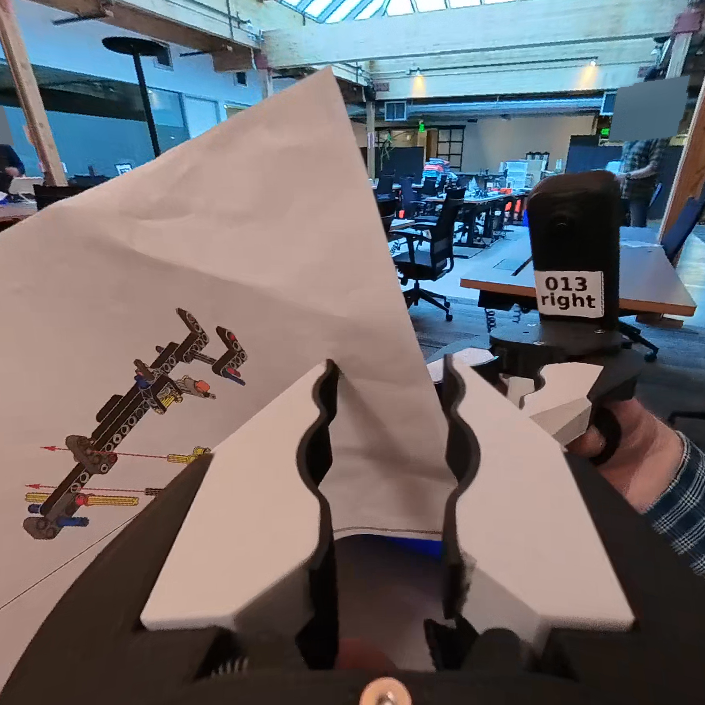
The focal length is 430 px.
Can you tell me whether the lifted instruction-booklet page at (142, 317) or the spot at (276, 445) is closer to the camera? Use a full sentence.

Comparing how far the lifted instruction-booklet page at (142, 317) and the spot at (276, 445) are from the camera, the nearer is the spot at (276, 445).

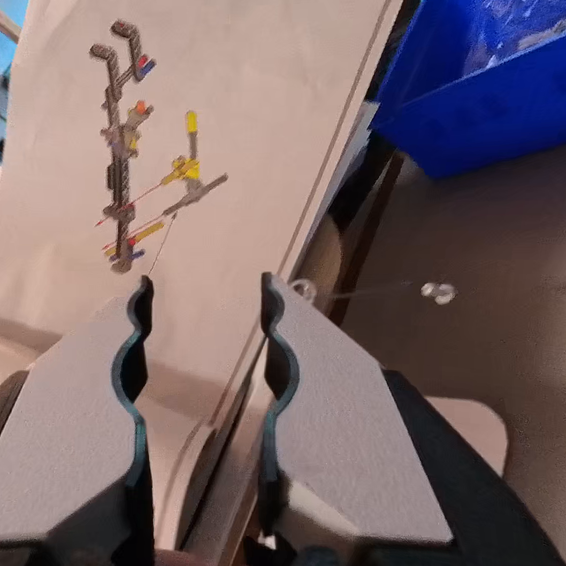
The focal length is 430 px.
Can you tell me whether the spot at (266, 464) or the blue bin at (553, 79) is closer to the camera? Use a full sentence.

Comparing how far the spot at (266, 464) and the blue bin at (553, 79) are from the camera, the nearer is the spot at (266, 464).

